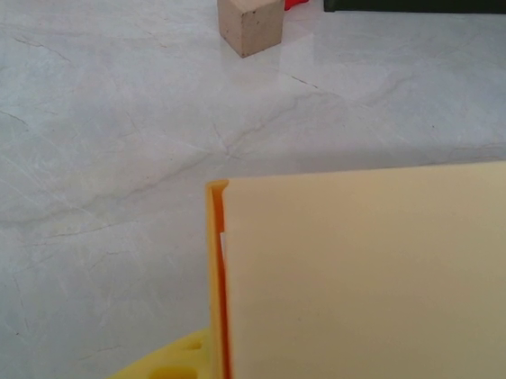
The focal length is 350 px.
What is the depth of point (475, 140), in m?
0.185
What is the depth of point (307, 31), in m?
0.231
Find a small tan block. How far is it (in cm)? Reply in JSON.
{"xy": [250, 22], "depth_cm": 20.3}
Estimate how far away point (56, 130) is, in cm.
19.9
